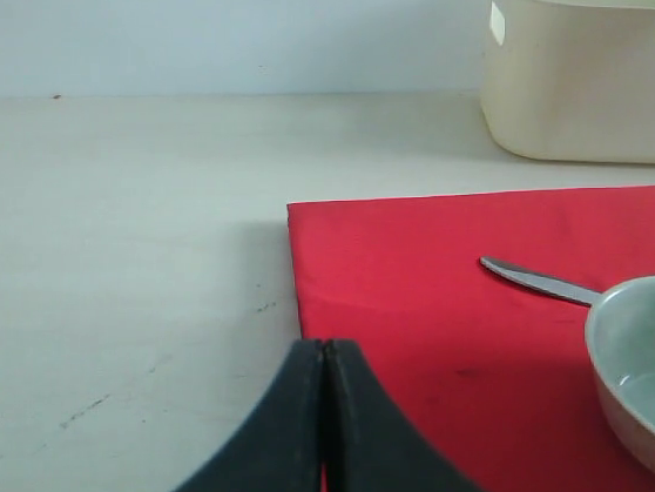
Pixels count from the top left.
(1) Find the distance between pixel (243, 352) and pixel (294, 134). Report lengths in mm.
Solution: about 288 millimetres
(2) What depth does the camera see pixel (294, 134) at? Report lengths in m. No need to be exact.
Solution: about 0.57 metres
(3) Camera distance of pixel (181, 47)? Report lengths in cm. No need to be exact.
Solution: about 62 centimetres
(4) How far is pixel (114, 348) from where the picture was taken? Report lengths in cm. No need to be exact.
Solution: about 35 centimetres
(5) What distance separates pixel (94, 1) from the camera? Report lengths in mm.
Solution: about 584 millimetres
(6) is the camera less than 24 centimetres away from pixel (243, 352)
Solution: no
